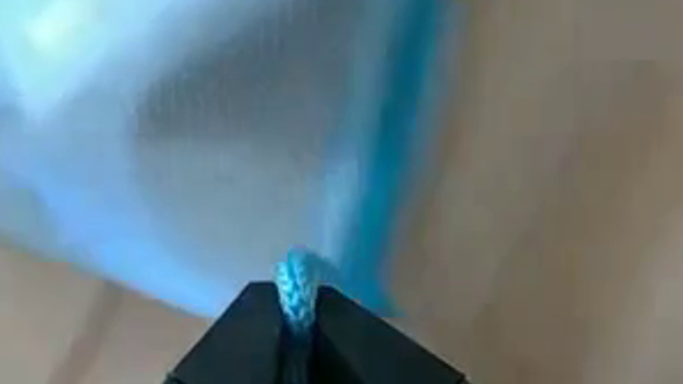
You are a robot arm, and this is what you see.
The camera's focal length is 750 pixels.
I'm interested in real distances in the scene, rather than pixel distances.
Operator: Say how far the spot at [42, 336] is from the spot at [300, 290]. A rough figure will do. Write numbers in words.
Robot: one hundred seventy millimetres
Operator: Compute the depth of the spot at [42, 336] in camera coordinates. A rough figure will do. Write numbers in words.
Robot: two hundred thirty-eight millimetres
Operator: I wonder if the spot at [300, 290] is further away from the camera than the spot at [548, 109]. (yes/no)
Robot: no
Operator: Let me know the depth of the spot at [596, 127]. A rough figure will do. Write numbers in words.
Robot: two hundred three millimetres
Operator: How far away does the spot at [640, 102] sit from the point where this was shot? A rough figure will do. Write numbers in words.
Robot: two hundred one millimetres
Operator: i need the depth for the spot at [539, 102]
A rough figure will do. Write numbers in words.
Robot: two hundred nine millimetres
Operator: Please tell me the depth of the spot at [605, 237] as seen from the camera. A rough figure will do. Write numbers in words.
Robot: one hundred ninety-four millimetres
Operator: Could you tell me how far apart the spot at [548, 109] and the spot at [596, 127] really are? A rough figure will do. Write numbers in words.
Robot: thirteen millimetres
